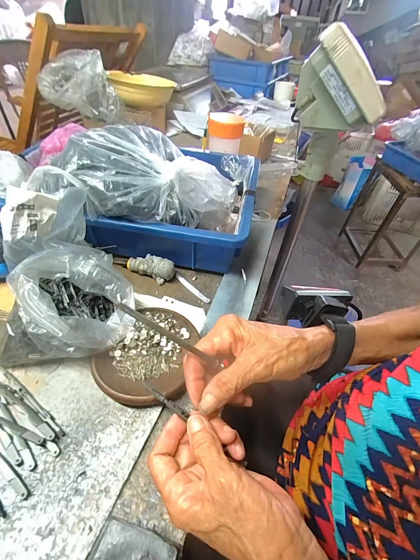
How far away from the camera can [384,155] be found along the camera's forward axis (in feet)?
4.063

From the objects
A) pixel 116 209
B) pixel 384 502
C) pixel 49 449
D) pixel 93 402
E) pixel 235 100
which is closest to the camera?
pixel 384 502

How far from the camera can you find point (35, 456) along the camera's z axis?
0.233 m

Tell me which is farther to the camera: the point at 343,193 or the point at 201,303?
the point at 343,193

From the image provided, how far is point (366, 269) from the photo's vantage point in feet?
4.590

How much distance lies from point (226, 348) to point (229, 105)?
1127 millimetres

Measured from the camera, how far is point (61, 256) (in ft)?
0.953

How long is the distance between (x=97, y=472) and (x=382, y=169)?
148.6 centimetres

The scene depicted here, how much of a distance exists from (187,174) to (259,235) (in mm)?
180

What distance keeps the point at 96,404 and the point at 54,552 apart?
0.105 meters

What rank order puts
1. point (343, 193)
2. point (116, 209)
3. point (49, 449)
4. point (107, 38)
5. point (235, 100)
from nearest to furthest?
point (49, 449) → point (116, 209) → point (107, 38) → point (235, 100) → point (343, 193)

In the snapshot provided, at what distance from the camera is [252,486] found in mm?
173

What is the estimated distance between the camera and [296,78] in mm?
1545

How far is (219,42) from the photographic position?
1.121 m

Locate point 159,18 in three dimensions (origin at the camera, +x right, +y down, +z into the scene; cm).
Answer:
(-19.3, -100.2, 107.4)

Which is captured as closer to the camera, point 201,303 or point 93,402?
point 93,402

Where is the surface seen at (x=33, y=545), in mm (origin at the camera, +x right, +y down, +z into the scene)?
(-128, 194, 195)

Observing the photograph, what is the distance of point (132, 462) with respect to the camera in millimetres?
233

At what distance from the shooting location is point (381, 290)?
4.248 feet

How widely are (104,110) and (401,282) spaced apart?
1.446m

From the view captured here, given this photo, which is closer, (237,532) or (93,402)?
(237,532)

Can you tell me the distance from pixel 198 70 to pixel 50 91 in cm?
78.1

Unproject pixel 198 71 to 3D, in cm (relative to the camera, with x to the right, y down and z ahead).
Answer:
(-4.7, -86.1, 115.7)
